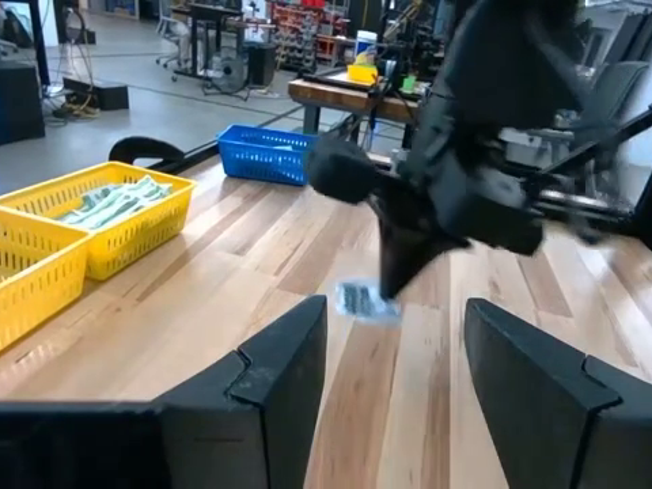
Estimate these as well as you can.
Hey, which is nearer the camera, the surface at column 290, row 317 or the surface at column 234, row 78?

The surface at column 290, row 317

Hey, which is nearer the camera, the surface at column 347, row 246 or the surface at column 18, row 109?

The surface at column 347, row 246

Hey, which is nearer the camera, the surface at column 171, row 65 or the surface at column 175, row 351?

The surface at column 175, row 351

